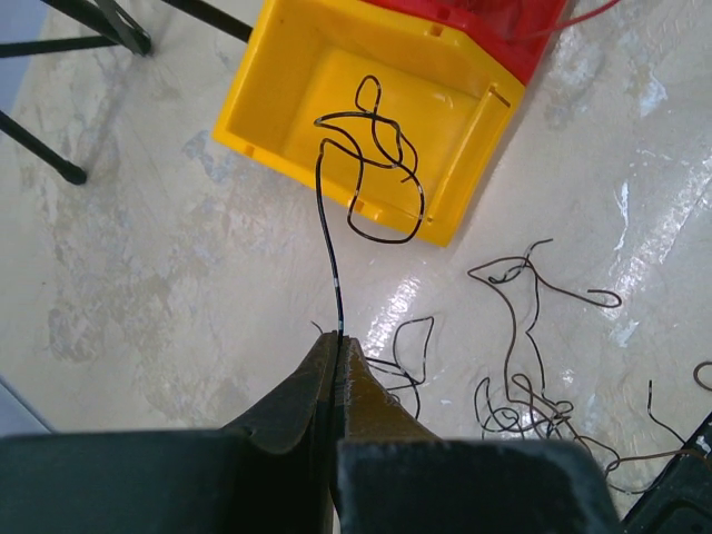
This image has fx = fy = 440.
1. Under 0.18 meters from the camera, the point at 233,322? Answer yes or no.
No
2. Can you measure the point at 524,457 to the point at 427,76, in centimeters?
32.9 centimeters
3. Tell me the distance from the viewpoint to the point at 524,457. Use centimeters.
3.3 centimeters
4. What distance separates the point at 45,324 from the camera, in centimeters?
47.4 centimeters
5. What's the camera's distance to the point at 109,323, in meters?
0.444 meters
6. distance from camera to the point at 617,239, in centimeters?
29.7 centimeters
